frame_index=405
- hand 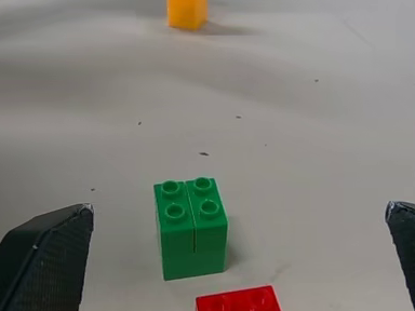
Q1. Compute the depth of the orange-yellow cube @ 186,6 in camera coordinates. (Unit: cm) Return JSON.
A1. {"value_cm": 40.8}

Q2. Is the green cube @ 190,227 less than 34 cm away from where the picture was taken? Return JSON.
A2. {"value": true}

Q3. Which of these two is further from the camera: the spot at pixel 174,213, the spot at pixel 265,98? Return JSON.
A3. {"value": "spot at pixel 265,98"}

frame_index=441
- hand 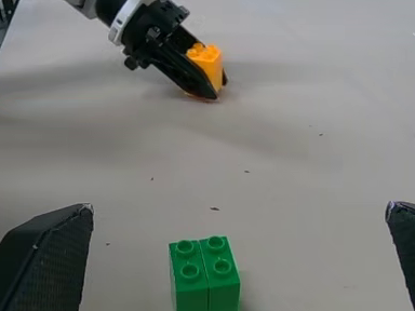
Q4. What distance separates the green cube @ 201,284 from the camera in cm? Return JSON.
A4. {"value_cm": 18.6}

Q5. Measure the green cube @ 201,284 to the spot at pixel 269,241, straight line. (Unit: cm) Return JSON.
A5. {"value_cm": 8.4}

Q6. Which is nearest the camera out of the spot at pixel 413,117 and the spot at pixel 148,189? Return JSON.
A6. {"value": "spot at pixel 148,189"}

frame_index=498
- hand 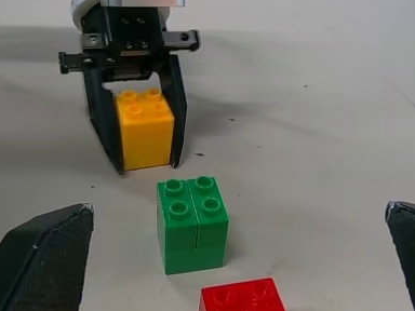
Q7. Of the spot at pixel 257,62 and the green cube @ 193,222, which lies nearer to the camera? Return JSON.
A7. {"value": "green cube @ 193,222"}

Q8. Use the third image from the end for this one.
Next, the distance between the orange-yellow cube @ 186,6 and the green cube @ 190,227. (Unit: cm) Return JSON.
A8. {"value_cm": 28.6}

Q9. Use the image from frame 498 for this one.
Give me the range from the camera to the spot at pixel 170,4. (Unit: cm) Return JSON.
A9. {"value_cm": 23.7}

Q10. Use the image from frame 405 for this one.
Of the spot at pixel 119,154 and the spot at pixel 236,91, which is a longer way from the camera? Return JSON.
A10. {"value": "spot at pixel 236,91"}

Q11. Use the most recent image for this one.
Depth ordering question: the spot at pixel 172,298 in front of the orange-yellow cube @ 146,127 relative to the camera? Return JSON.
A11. {"value": true}

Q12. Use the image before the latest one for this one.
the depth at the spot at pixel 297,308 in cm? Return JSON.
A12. {"value_cm": 22.1}

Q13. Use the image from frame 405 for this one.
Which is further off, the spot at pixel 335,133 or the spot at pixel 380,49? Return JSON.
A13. {"value": "spot at pixel 380,49"}

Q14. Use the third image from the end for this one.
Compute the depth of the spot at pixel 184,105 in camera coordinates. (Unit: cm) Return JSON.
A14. {"value_cm": 31.7}

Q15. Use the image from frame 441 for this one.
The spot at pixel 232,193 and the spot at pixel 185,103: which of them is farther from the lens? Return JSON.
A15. {"value": "spot at pixel 185,103"}

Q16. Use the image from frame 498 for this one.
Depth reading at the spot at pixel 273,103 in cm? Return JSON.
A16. {"value_cm": 34.0}

